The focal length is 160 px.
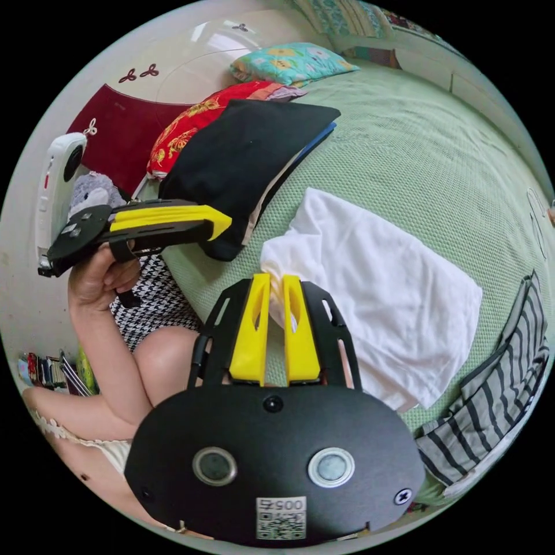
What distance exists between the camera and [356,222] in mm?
171

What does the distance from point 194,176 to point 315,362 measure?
0.973ft

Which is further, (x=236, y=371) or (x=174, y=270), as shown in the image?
(x=174, y=270)

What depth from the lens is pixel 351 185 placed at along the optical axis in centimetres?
19.8

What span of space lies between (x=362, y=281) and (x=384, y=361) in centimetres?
9.4

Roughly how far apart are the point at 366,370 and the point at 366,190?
0.237m

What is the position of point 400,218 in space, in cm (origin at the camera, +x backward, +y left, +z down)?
(-16.7, -16.0, -8.0)

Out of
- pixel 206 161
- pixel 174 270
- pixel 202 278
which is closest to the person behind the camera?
pixel 206 161

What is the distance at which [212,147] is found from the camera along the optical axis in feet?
0.695

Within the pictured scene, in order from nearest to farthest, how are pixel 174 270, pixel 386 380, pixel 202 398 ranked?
pixel 202 398, pixel 386 380, pixel 174 270

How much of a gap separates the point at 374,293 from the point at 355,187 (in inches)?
6.06

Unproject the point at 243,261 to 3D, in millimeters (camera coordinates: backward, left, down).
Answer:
(-247, 55, -29)

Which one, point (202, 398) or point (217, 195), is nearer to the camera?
point (202, 398)

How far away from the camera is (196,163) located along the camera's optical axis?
0.213 metres

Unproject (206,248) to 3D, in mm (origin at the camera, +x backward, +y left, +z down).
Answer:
(-213, 102, -45)

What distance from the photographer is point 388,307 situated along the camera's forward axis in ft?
0.482

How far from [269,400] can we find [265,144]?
29.1cm

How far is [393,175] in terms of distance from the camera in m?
0.177

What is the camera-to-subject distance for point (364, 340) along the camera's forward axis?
156 mm

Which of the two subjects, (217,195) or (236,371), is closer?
(236,371)

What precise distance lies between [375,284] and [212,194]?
9.53 inches

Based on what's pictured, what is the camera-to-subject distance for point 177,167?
0.710 ft

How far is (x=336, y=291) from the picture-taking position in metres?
0.177
